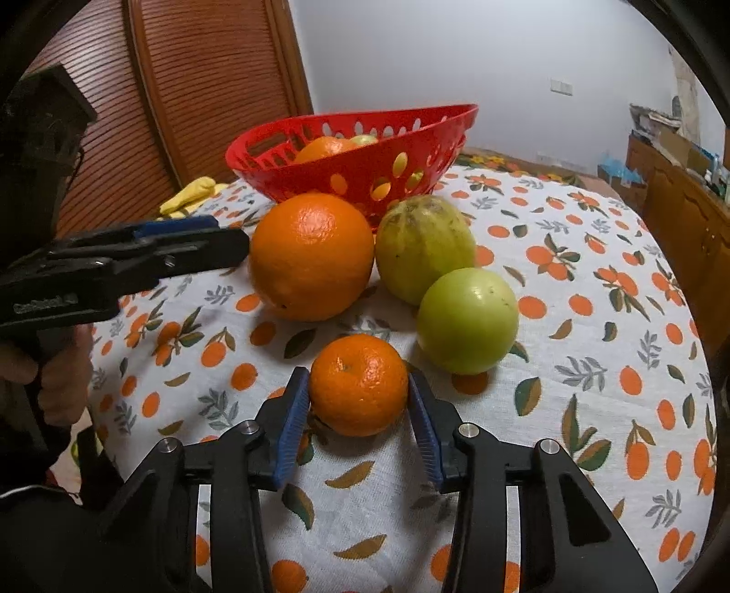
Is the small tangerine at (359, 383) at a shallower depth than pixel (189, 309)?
yes
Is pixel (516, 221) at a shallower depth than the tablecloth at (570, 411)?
no
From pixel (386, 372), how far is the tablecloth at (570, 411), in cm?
Roughly 10.4cm.
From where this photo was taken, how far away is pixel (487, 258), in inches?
Roughly 7.9in.
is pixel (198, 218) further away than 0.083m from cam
yes
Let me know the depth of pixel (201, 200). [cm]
Approximately 69.5cm.
